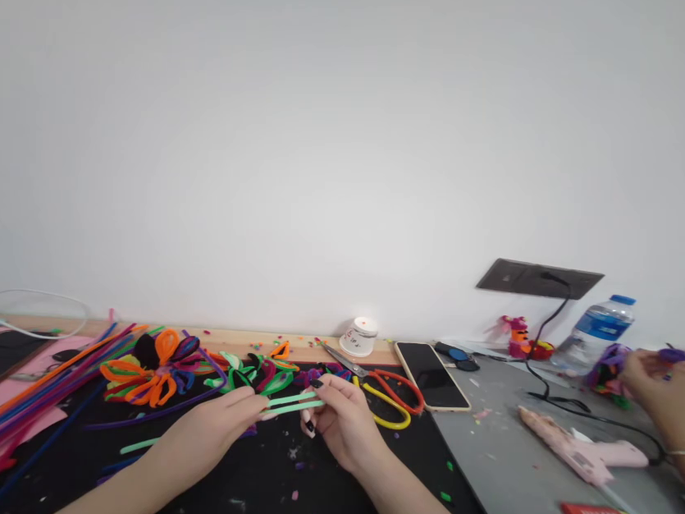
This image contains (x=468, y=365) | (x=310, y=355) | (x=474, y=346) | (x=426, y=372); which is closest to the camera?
(x=310, y=355)

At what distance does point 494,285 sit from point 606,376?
1.210ft

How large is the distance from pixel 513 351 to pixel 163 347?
26.45 inches

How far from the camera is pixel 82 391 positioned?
29.6cm

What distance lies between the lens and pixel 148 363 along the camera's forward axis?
1.138 ft

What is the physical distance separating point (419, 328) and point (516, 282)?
0.792ft

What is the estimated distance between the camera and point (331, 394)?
0.281 m

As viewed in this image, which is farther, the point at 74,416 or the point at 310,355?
the point at 310,355

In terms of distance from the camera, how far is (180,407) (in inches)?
11.93

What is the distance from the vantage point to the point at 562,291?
22.75 inches

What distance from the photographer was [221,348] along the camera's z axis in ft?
1.395

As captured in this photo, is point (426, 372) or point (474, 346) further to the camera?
point (426, 372)

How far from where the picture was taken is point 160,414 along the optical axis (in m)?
0.292

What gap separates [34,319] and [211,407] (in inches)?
15.12

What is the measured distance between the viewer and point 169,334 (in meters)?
0.367

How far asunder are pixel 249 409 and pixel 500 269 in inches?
19.47

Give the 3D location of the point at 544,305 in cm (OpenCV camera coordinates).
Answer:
(48.3, 16.0, 65.7)

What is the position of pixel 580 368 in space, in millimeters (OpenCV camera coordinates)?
(517, 327, 596)

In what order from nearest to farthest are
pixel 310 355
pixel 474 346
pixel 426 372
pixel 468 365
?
pixel 310 355 < pixel 468 365 < pixel 474 346 < pixel 426 372

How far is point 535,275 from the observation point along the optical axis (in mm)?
542

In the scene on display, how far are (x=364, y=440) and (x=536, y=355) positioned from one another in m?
0.527

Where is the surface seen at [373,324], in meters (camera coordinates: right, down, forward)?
(0.056, 0.171, 0.490)
